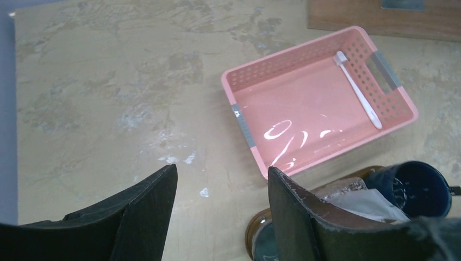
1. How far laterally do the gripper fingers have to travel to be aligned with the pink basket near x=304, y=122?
15.3 centimeters right
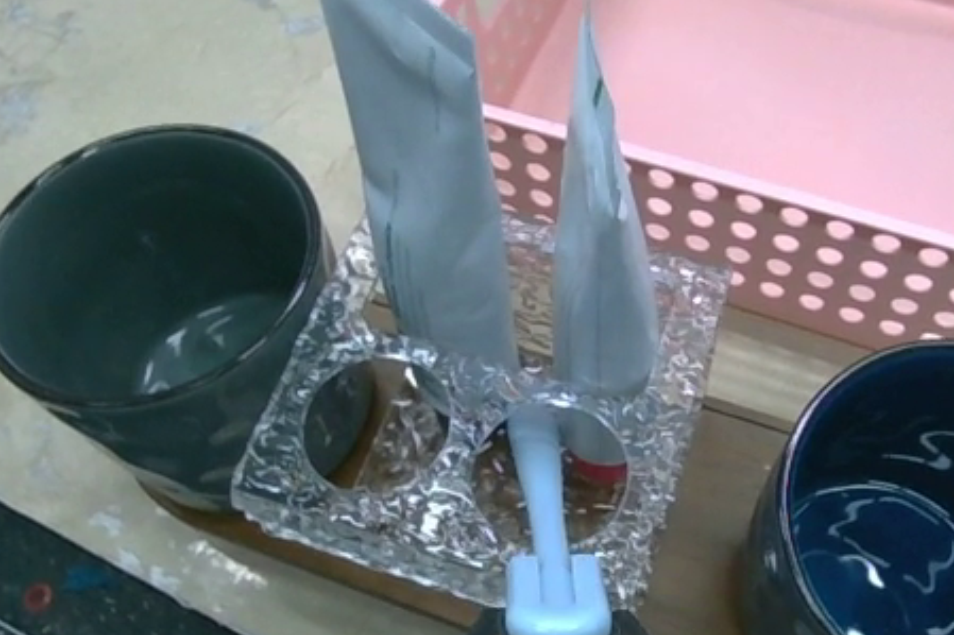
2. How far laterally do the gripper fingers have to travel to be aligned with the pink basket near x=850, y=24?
13.3 centimeters right
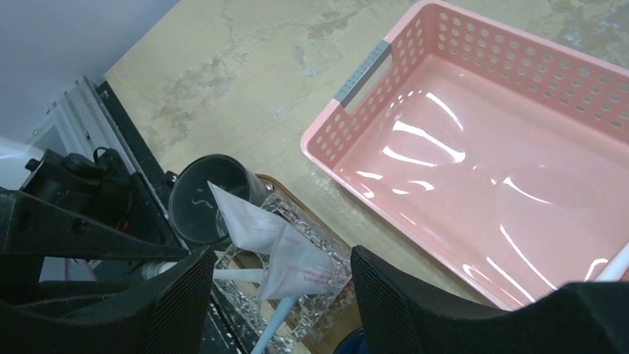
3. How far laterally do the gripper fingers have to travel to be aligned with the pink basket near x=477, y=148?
20.5 centimeters right
